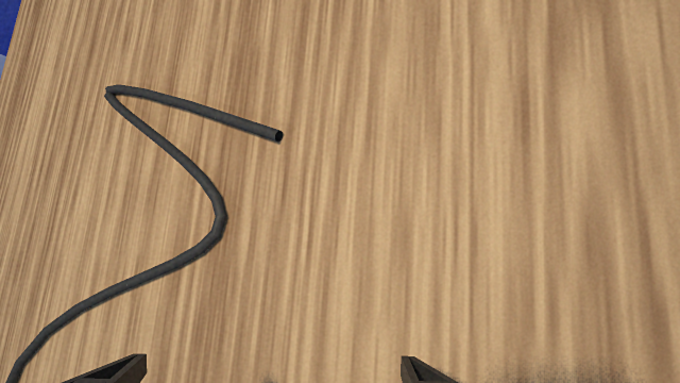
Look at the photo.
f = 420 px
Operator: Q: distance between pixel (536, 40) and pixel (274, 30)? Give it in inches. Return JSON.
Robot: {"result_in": 4.7}
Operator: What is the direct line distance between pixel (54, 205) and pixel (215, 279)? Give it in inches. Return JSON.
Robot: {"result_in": 5.9}
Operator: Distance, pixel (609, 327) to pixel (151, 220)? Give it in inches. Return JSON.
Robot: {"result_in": 7.9}
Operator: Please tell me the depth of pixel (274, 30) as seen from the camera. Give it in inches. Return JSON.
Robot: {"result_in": 8.0}
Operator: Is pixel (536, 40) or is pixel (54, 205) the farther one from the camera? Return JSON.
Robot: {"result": "pixel (54, 205)"}
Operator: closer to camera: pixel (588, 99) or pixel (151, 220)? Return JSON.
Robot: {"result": "pixel (588, 99)"}
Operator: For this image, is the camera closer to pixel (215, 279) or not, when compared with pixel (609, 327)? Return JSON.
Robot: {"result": false}
